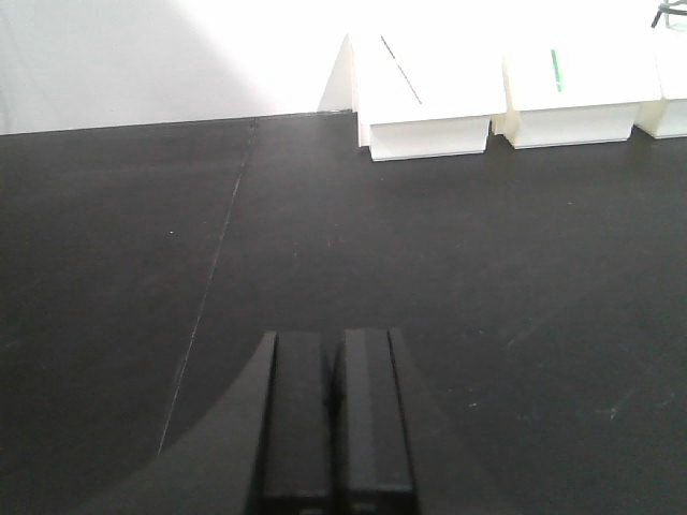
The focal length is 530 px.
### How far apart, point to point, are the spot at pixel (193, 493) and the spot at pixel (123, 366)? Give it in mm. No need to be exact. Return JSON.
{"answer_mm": 309}

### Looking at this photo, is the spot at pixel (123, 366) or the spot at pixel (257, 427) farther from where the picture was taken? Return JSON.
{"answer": "spot at pixel (123, 366)"}

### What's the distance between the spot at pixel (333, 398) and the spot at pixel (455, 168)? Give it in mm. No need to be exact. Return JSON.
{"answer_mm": 506}

